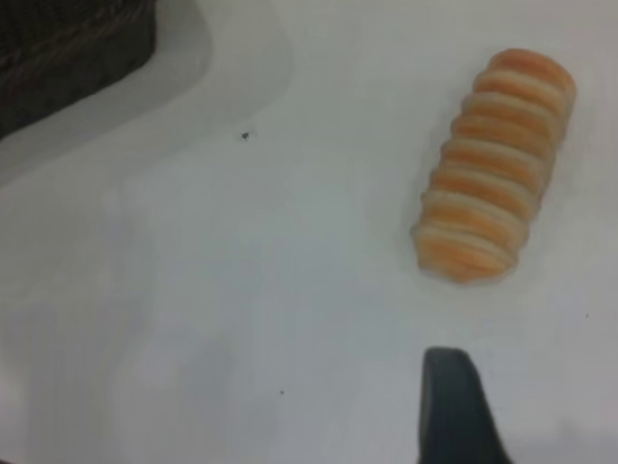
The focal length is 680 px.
What's the distance to the surface at (305, 150) from the camera position in millimetres? Roughly is fine. Spell it out. Answer: four hundred fifty-three millimetres
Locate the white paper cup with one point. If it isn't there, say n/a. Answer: n/a
distance the surface at (254, 194) and the surface at (90, 252)
Answer in millimetres. Roughly is fine. Spell it out. Answer: one hundred eighteen millimetres
